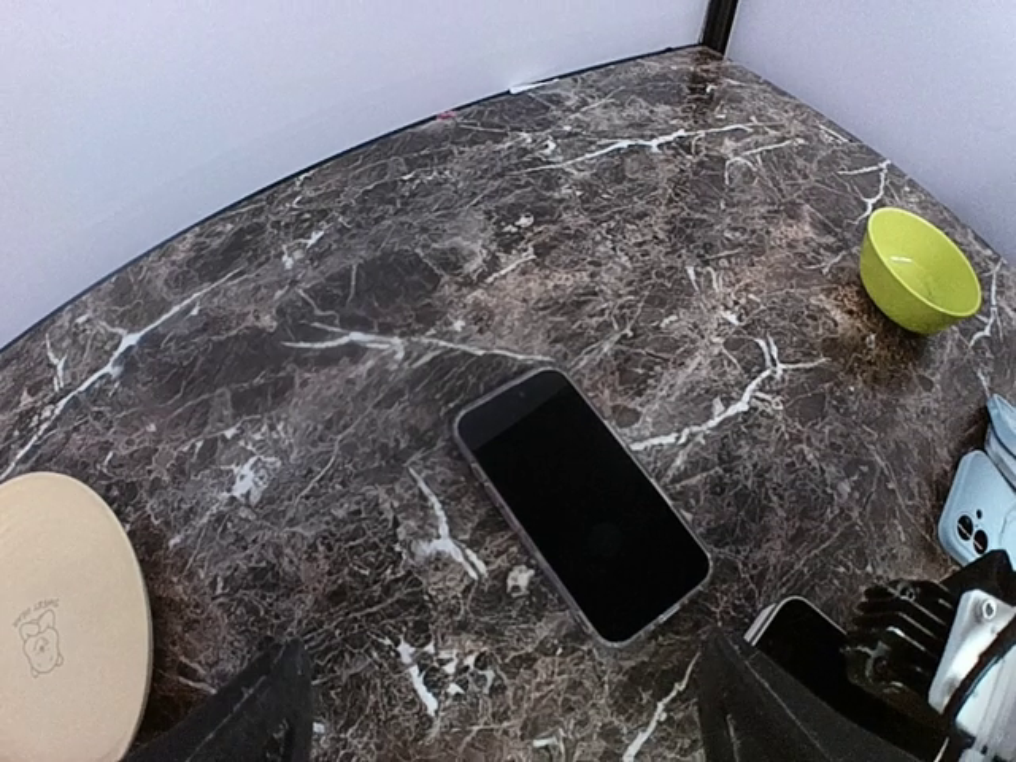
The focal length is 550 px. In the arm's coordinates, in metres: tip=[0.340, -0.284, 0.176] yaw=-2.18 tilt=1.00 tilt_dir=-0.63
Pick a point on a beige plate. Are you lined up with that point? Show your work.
Beige plate: at (75, 619)
Spot straight below the gripper: (499, 691)
Error right in the picture: about -0.243 m
Error up in the picture: about 0.010 m
Picture right, in the arm's axes = (cos(yaw), sin(yaw)) = (cos(-2.18), sin(-2.18)) = (-0.572, -0.820)
Picture up, in the arm's axes = (-sin(yaw), cos(yaw)) = (0.820, -0.572)
Move = error right * picture right + error up * picture up = -0.243 * (-0.572, -0.820) + 0.010 * (0.820, -0.572) = (0.147, 0.194) m
Goal = tip + move = (0.340, -0.284) + (0.147, 0.194) = (0.487, -0.090) m
Distance to move = sqrt(0.147^2 + 0.194^2) = 0.243 m
Lined up (within 0.02 m)? 0.243 >= 0.02, so no
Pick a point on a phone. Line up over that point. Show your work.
Phone: at (597, 524)
Spot straight below the gripper: (499, 691)
Error right in the picture: about 0.049 m
Error up in the picture: about 0.080 m
Picture right, in the arm's axes = (cos(yaw), sin(yaw)) = (cos(-2.18), sin(-2.18)) = (-0.572, -0.820)
Picture up, in the arm's axes = (-sin(yaw), cos(yaw)) = (0.820, -0.572)
Move = error right * picture right + error up * picture up = 0.049 * (-0.572, -0.820) + 0.080 * (0.820, -0.572) = (0.038, -0.086) m
Goal = tip + move = (0.340, -0.284) + (0.038, -0.086) = (0.378, -0.370) m
Distance to move = sqrt(0.038^2 + (-0.086)^2) = 0.094 m
Lined up already (within 0.02 m)? 0.094 >= 0.02, so no
